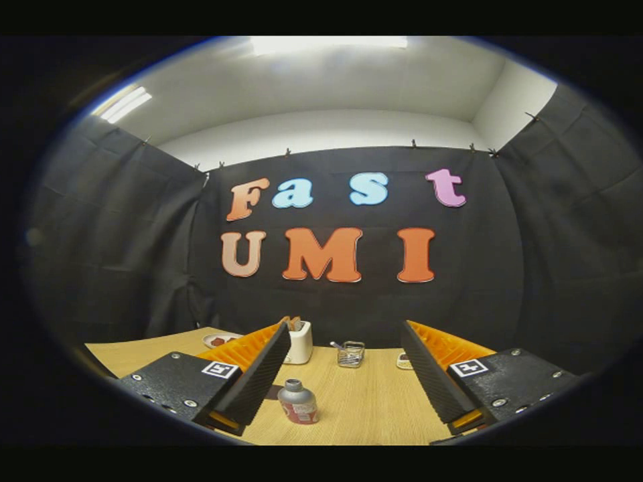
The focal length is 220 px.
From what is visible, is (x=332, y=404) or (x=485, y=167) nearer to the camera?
(x=332, y=404)

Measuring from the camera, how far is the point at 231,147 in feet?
5.112

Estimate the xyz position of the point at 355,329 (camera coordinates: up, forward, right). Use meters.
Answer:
(-0.453, 0.902, 0.149)

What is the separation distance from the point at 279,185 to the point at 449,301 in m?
1.086

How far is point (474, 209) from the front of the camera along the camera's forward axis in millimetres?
870

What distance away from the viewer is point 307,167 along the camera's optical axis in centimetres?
113.6

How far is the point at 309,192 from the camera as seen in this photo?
109.6cm

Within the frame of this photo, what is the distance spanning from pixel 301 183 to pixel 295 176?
6.5 cm

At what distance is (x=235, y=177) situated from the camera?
125.0 cm

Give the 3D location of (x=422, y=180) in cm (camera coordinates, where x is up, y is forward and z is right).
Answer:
(35.1, 96.8, 49.1)

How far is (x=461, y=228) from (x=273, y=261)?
3.032ft

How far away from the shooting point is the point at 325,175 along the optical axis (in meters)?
1.097

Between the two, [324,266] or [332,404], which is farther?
[324,266]

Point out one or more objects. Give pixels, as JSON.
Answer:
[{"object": "worktop", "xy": [368, 402]}]

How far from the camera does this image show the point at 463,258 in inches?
33.26

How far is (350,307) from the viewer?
929mm

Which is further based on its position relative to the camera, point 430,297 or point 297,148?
point 297,148

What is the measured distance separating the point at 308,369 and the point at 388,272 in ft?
1.865
